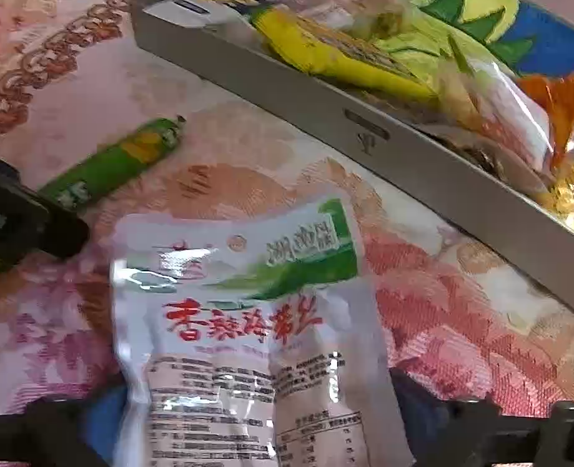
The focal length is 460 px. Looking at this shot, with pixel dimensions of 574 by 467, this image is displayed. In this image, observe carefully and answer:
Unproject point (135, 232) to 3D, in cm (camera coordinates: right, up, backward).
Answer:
(-6.2, 0.1, -18.5)

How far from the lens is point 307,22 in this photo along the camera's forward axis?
227 mm

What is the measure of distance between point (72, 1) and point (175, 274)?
0.293 metres

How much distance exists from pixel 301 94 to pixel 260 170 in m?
0.041

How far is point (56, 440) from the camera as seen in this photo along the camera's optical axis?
6.7cm

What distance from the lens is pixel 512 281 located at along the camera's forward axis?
187 millimetres

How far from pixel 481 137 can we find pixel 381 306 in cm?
7.7

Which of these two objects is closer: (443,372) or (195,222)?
(443,372)

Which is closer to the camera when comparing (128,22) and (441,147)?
(441,147)

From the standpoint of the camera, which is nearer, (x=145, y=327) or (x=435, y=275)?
(x=145, y=327)

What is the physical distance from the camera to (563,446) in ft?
0.220

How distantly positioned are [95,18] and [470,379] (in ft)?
1.108

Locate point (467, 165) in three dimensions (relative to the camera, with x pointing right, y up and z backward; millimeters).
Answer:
(71, 27, -174)

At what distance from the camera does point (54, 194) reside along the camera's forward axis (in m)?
0.185

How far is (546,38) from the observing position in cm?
31.6

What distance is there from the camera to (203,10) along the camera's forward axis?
24.4 cm

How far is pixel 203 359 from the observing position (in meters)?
0.150
